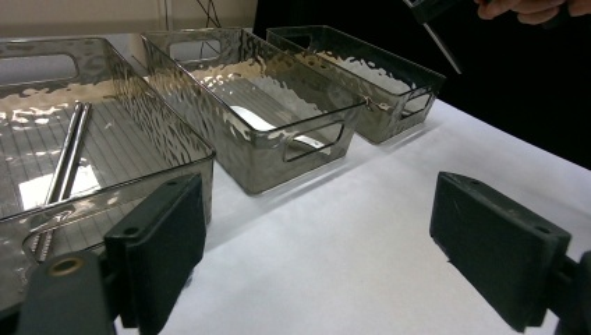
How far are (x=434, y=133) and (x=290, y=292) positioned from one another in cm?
37.0

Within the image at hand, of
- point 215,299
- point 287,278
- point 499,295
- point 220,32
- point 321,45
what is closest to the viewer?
point 499,295

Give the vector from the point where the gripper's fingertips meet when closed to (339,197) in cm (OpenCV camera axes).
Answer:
(3.8, 2.6, 20.9)

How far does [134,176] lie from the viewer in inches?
11.29

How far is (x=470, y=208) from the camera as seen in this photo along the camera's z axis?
0.079 metres

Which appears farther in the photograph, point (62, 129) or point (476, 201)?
point (62, 129)

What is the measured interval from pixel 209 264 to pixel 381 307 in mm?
136

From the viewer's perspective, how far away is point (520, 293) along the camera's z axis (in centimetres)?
6.6

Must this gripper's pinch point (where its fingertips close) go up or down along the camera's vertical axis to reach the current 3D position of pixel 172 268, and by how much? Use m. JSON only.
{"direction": "down", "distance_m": 0.019}

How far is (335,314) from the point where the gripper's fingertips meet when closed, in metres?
0.149

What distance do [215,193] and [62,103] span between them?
0.233 meters

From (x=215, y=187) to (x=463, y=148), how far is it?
1.236 ft

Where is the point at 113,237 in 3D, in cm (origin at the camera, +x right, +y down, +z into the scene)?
(-3.7, 1.5, 6.2)

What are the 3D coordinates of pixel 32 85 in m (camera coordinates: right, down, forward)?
(-0.297, -0.092, 0.340)

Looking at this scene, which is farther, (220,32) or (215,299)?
(220,32)

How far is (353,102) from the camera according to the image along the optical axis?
0.351m

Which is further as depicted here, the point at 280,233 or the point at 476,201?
the point at 280,233

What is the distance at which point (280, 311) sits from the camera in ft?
0.703

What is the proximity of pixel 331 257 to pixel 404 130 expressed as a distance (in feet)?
0.922

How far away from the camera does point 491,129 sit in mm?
534

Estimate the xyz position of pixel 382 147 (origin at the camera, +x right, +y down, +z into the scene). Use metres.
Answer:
(0.123, -0.027, 0.417)

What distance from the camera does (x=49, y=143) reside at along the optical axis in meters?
0.302

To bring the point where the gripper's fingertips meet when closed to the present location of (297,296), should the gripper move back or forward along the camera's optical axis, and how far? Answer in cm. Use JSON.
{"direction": "forward", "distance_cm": 11.4}

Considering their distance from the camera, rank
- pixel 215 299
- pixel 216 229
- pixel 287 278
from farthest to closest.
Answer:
pixel 216 229 → pixel 287 278 → pixel 215 299

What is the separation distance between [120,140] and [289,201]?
195mm

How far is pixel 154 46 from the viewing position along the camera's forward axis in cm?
36.1

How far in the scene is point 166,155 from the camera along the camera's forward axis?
303 mm
